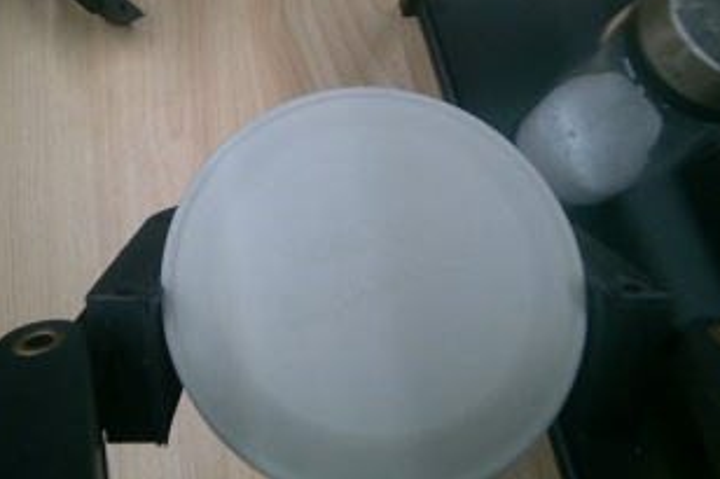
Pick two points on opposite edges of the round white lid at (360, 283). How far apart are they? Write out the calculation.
Physical size ≈ 6.2 cm
Opposite edges: (162, 283), (583, 283)
Size in the image = 583 - 162 = 421 px
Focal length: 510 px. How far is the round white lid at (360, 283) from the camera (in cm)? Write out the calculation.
Distance = focal length * physical size / size in the image = 510 * 6.2 / 421 = 7.5 cm
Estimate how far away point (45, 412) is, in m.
0.054
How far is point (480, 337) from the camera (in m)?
0.072
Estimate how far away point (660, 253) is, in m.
0.271
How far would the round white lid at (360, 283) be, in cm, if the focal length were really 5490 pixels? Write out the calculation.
Distance = focal length * physical size / size in the image = 5490 * 6.2 / 421 = 80.9 cm
